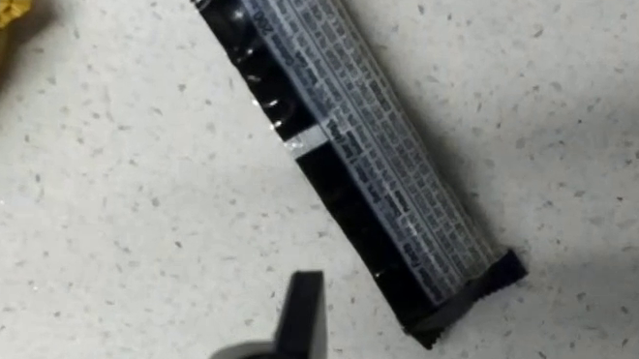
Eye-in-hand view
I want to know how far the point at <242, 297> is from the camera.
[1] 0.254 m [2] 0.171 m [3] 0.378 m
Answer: [1] 0.254 m
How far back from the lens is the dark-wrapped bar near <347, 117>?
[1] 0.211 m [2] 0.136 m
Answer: [1] 0.211 m
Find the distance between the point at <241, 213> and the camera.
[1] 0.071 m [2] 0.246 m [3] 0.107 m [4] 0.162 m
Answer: [2] 0.246 m
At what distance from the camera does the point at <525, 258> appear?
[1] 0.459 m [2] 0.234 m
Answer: [2] 0.234 m
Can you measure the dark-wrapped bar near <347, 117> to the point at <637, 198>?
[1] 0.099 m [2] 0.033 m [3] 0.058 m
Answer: [1] 0.099 m
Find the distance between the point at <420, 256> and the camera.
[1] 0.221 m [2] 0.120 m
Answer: [1] 0.221 m
